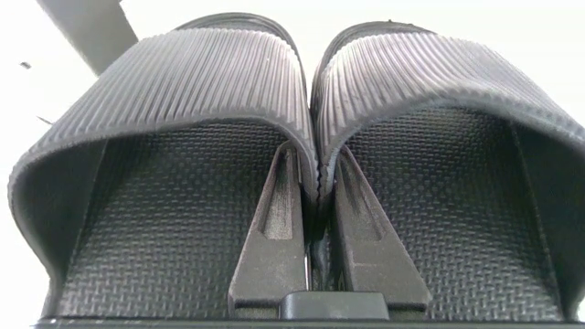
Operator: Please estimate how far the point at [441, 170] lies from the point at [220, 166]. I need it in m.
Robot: The distance of the point at [441, 170] from the point at [220, 166] is about 0.087 metres.
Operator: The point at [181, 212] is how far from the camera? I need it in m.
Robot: The image puts the point at [181, 212] at a depth of 0.108 metres.
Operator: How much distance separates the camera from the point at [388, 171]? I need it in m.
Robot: In this image, the depth of the point at [388, 171] is roughly 0.116 metres.
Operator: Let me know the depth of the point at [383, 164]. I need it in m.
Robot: The range from the camera to the point at [383, 164] is 0.117 metres.
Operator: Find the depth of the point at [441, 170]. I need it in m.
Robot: The camera sees the point at [441, 170] at a depth of 0.118 metres.
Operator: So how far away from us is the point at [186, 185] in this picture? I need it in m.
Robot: Looking through the camera, the point at [186, 185] is about 0.113 metres away.
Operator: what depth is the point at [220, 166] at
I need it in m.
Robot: The camera sees the point at [220, 166] at a depth of 0.117 metres.
